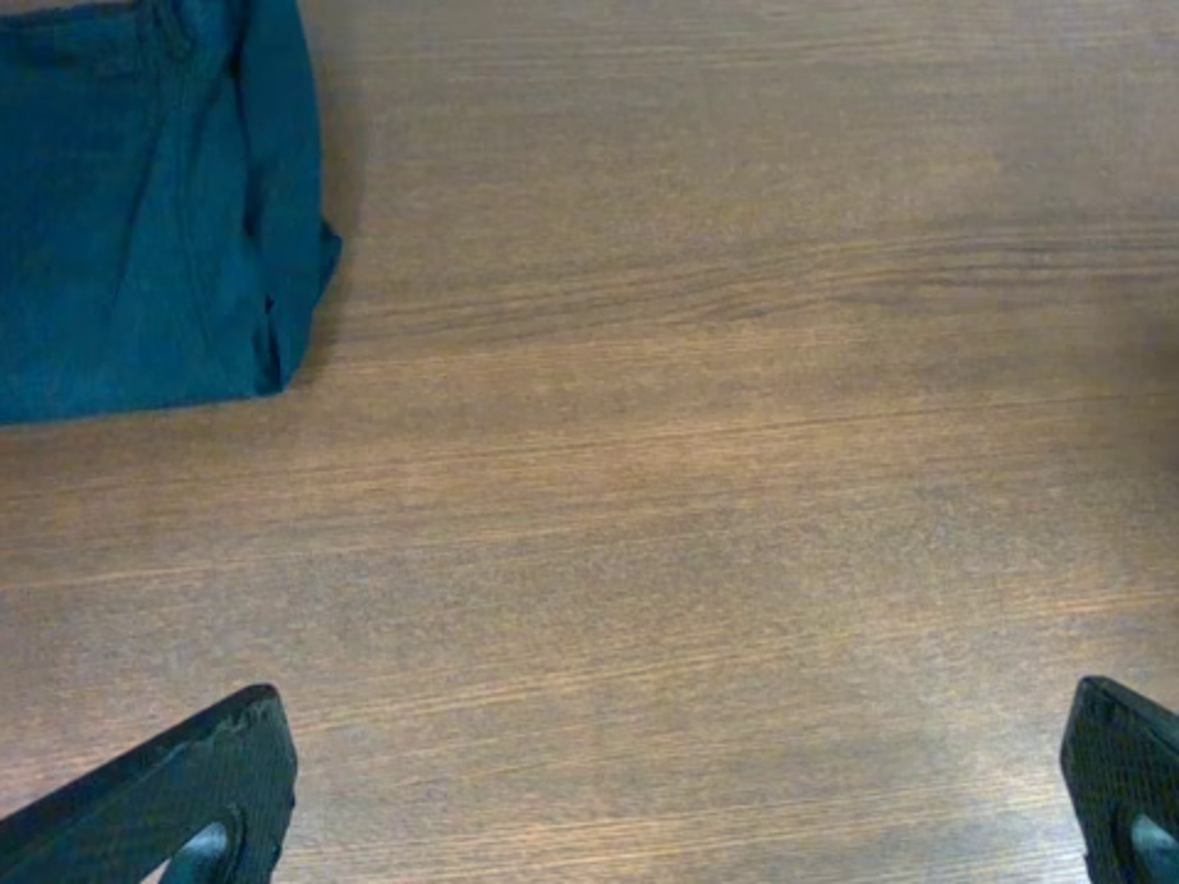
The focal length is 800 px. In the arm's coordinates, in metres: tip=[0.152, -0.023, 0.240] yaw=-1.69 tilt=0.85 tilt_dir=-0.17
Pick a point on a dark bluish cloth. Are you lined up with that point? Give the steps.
Dark bluish cloth: at (119, 244)
Going straight down, the gripper lands at: (647, 759)
Offset right in the image ≈ -0.246 m
Offset up in the image ≈ 0.215 m
Image right, in the arm's axes = (cos(yaw), sin(yaw)) = (cos(-1.69), sin(-1.69)) = (-0.119, -0.993)
Image up, in the arm's axes = (-sin(yaw), cos(yaw)) = (0.993, -0.119)
Move = offset right × image right + offset up × image up = -0.246 × (-0.119, -0.993) + 0.215 × (0.993, -0.119) = (0.243, 0.219) m
New position = tip + move = (0.152, -0.023) + (0.243, 0.219) = (0.395, 0.196) m
Distance to move = √(0.243² + 0.219²) = 0.327 m
Lined up (within 0.02 m)? 0.327 ≥ 0.02, so no
